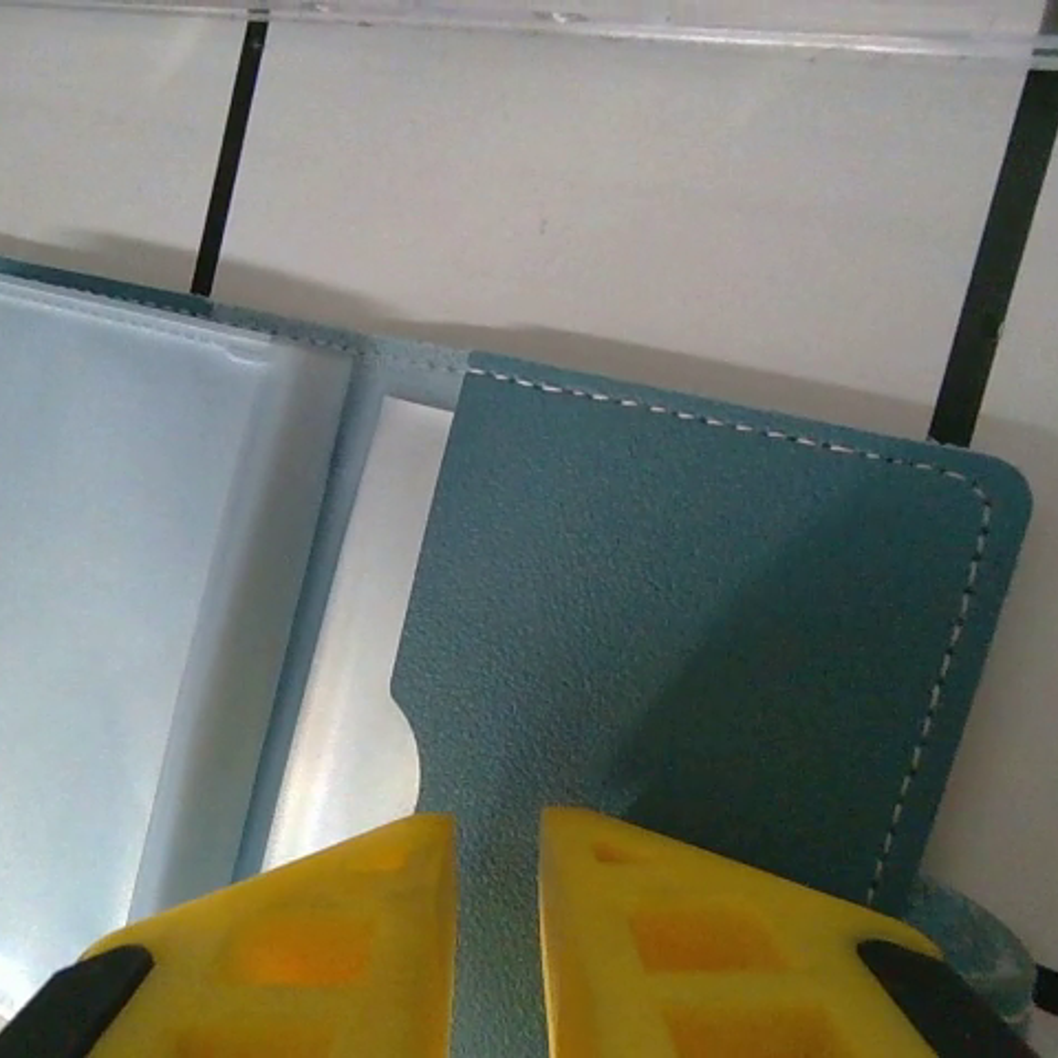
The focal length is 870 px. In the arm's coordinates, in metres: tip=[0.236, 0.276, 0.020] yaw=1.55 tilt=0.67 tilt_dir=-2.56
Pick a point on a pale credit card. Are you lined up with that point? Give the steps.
Pale credit card: at (351, 706)
Where the gripper would land, going straight down: (510, 851)
Offset right in the picture ≈ -0.021 m
Offset up in the picture ≈ 0.016 m
Picture right, in the arm's axes = (cos(yaw), sin(yaw)) = (cos(1.55), sin(1.55)) = (0.021, 1.000)
Picture up, in the arm's axes = (-sin(yaw), cos(yaw)) = (-1.000, 0.021)
Move = offset right · picture right + offset up · picture up = -0.021 · (0.021, 1.000) + 0.016 · (-1.000, 0.021) = (-0.016, -0.021) m
New position = tip + move = (0.236, 0.276) + (-0.016, -0.021) = (0.220, 0.255) m
Length of the move = √((-0.016)² + (-0.021)²) = 0.026 m
Lined up (within 0.02 m)? 0.026 ≥ 0.02, so no
